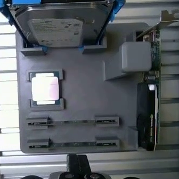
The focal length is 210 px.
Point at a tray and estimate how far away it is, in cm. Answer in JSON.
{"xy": [77, 101], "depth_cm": 34.5}
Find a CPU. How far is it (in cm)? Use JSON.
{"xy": [46, 88], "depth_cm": 33.0}
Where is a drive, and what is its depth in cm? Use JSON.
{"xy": [53, 27], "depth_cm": 24.4}
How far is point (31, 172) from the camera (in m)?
0.363
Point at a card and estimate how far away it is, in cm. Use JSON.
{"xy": [148, 117], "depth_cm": 27.2}
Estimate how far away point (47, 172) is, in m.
0.362
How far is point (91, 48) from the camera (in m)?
0.305
